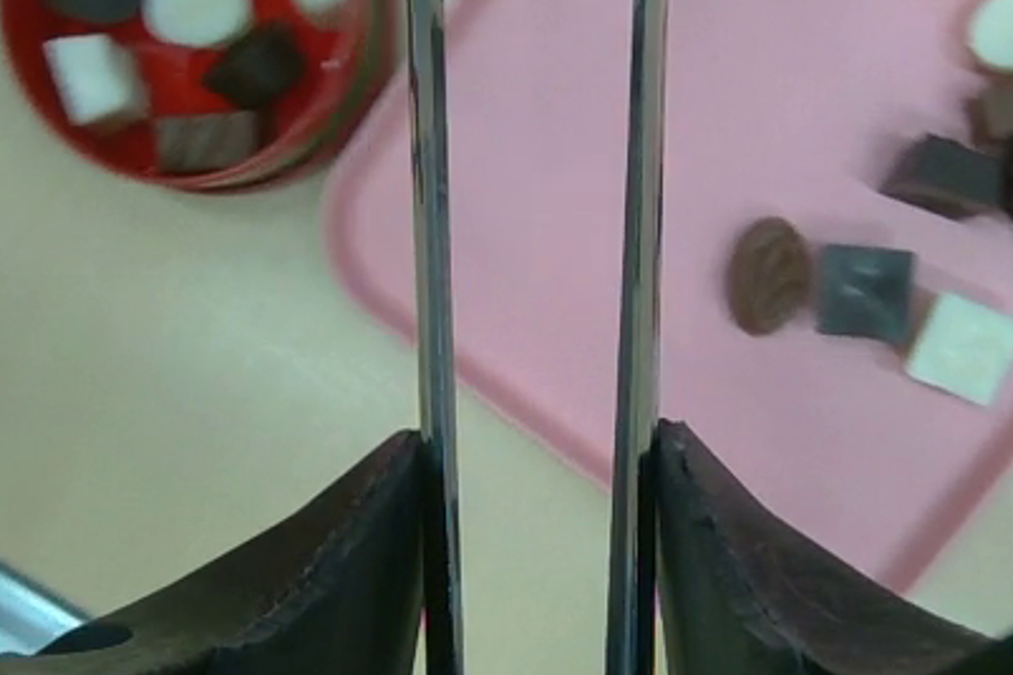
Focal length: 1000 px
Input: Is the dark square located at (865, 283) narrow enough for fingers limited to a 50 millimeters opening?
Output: Yes
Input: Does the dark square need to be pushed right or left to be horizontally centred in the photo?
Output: Left
